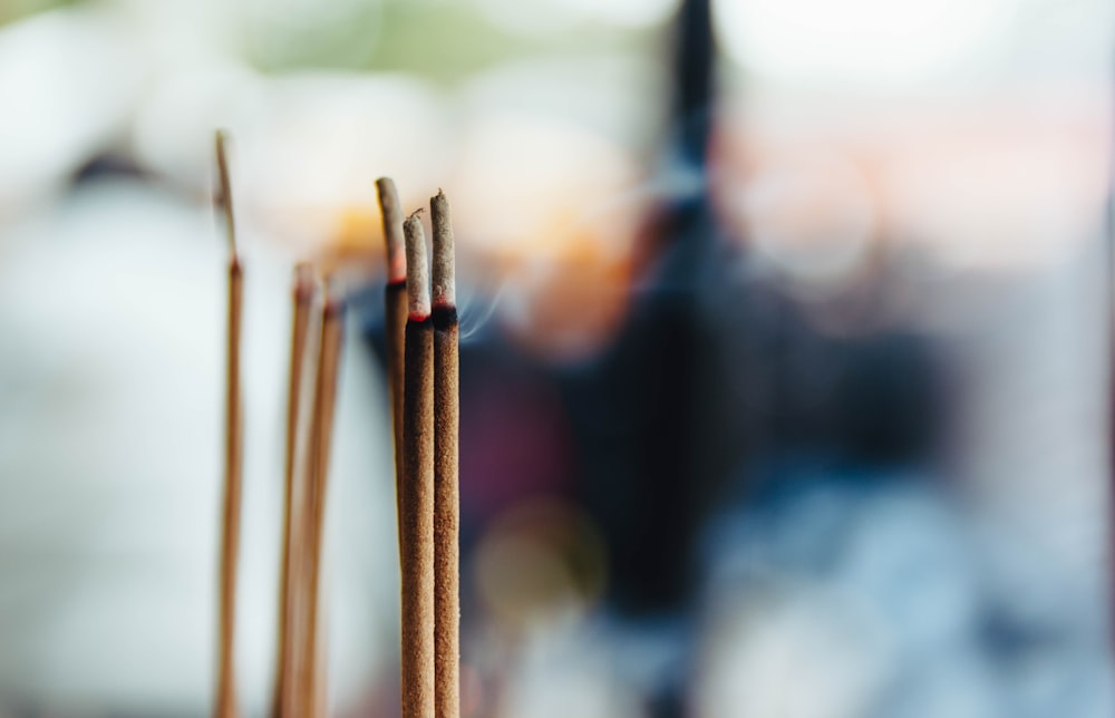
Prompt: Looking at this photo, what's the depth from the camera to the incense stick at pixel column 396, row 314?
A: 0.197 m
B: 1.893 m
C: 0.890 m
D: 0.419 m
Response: A

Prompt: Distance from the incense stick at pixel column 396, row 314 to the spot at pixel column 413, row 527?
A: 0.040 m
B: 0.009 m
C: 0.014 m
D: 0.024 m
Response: A

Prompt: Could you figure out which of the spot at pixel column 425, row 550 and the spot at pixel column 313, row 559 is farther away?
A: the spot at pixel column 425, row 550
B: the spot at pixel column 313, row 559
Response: B

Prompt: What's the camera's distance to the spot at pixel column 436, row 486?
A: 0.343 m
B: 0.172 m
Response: B

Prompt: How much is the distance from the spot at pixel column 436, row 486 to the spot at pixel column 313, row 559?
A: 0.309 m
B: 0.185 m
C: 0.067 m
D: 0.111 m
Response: C

